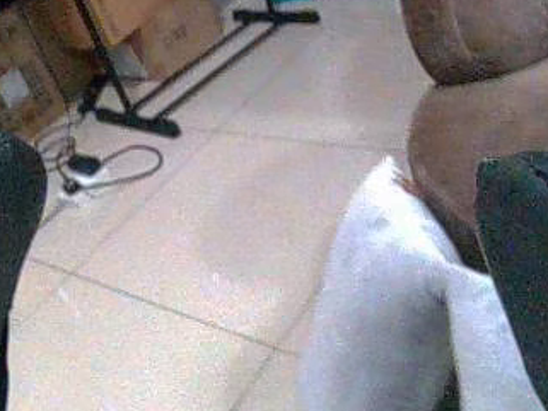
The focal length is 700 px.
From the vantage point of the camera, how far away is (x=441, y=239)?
835 millimetres

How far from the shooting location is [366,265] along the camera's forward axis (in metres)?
0.866

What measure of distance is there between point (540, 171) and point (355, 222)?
0.830m

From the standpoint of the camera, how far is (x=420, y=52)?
99.0 centimetres

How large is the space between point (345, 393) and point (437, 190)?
10.99 inches

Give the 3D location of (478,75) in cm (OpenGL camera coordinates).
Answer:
(28.4, 18.1, -98.1)

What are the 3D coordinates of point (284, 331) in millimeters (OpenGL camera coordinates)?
(17, -218, -1258)

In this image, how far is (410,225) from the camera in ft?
2.824

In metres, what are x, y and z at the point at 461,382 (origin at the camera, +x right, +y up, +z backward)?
(0.187, -0.176, -0.744)

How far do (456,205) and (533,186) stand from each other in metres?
0.766

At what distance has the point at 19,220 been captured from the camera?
3.58 inches

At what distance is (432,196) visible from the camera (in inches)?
34.58

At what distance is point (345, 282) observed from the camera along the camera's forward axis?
90.8 cm

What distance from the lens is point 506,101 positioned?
907 millimetres

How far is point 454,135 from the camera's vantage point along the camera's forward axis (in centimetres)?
90.3
